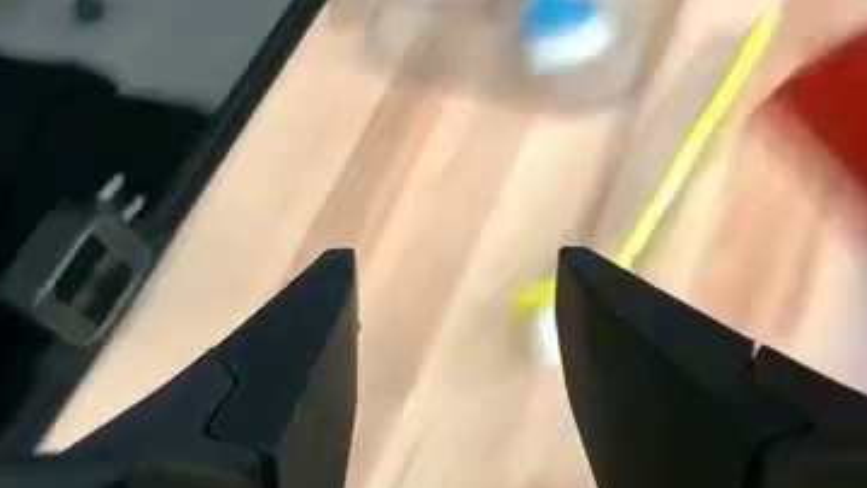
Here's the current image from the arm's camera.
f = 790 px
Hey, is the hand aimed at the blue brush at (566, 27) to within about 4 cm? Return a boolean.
false
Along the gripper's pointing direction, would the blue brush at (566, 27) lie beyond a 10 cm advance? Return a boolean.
true
